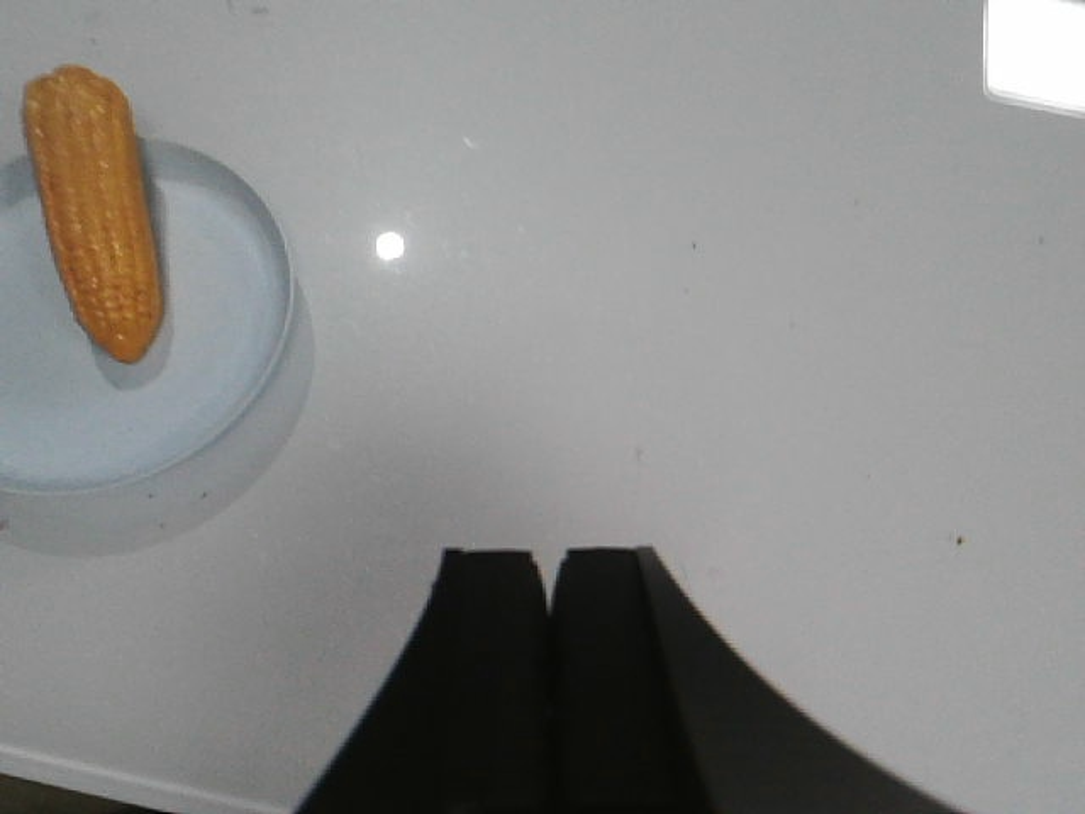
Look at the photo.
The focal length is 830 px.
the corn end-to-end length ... 0.140 metres
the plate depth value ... 0.405 metres
